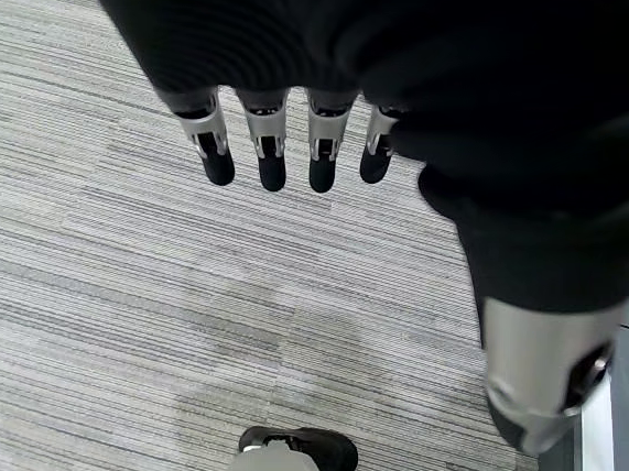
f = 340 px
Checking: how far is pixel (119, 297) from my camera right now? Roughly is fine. Looks like 62 cm.
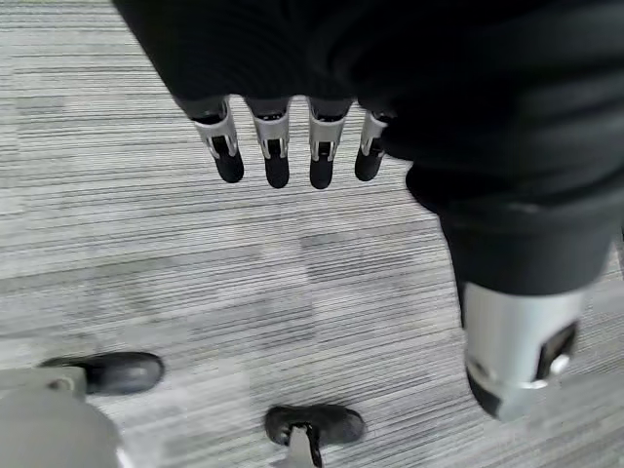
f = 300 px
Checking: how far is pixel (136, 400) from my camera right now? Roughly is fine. Looks like 54 cm.
